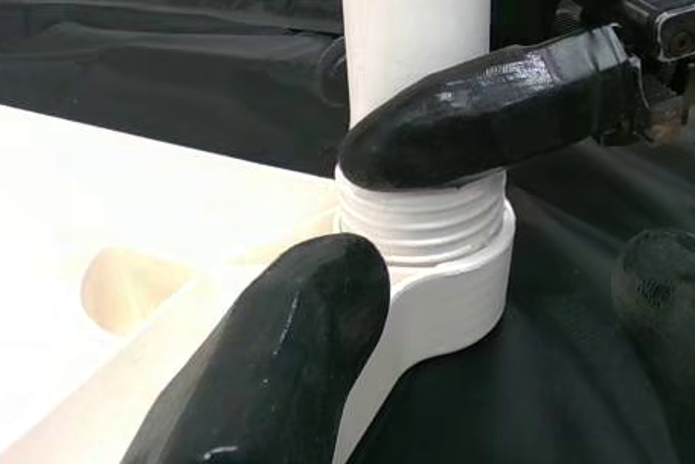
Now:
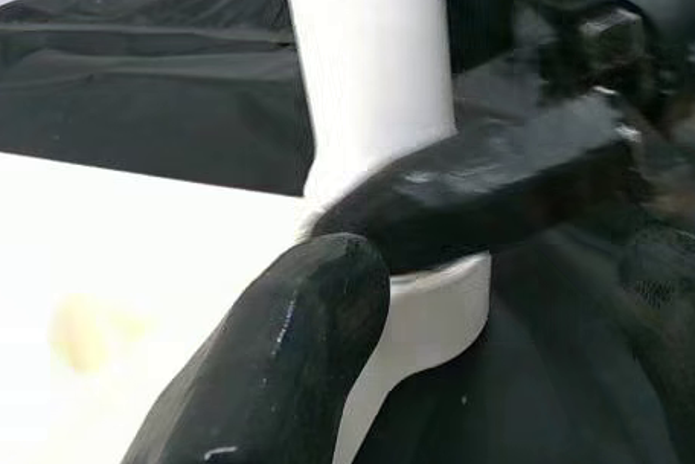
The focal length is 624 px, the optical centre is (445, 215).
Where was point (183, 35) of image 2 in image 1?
[198, 16]
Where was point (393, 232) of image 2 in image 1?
moved
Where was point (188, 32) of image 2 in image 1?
[202, 13]
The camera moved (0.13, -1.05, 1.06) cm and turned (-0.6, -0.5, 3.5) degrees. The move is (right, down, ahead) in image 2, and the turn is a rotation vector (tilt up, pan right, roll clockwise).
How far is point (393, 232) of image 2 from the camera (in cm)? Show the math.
Same point in image 1: it moved, so can't triangulate
Depth: about 10.7 cm
